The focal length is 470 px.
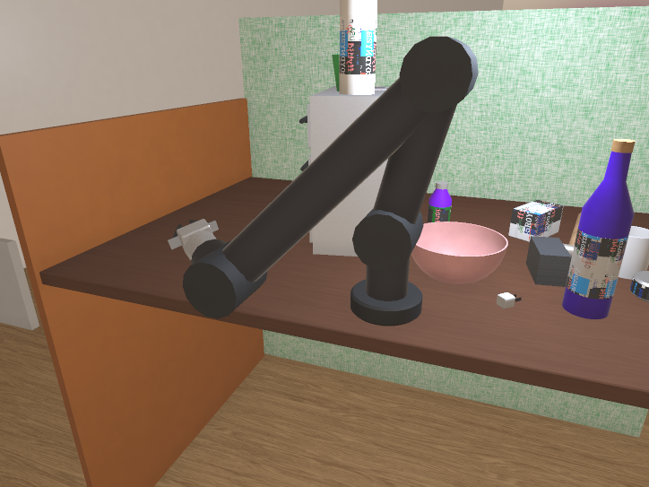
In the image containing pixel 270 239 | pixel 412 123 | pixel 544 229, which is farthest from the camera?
pixel 544 229

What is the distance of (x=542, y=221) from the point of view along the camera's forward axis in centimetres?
113.2

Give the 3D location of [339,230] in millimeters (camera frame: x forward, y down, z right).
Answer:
(1054, -30, 34)

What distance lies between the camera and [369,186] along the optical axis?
3.298 feet

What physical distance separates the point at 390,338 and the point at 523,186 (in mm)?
949

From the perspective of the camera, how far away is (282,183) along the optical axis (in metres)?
1.694

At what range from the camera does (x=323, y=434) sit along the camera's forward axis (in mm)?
1658

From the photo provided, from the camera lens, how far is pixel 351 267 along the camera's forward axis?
3.327 ft

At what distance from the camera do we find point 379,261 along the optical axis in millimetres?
760

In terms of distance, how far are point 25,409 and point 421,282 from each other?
1680mm

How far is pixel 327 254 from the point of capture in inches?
42.53

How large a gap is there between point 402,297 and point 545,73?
94.0cm

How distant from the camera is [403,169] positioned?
0.710 meters

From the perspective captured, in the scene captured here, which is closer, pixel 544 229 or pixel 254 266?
pixel 254 266

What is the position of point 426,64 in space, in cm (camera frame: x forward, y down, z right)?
(63.3, -24.1, 13.7)

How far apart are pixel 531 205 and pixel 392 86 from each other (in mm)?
672

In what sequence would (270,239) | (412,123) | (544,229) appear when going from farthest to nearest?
(544,229) → (270,239) → (412,123)

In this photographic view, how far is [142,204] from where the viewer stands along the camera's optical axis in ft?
4.162

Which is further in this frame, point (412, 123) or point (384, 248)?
point (384, 248)

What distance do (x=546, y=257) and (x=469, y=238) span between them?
167mm

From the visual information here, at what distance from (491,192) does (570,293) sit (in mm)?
750

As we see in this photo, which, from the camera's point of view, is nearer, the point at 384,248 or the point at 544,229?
the point at 384,248

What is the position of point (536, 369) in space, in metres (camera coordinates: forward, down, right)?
(0.678, 0.185, 0.311)
